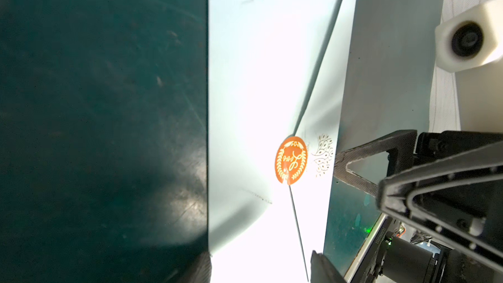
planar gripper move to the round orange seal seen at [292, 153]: right by 2 cm, up by 3 cm
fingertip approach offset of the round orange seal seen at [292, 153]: 5 cm
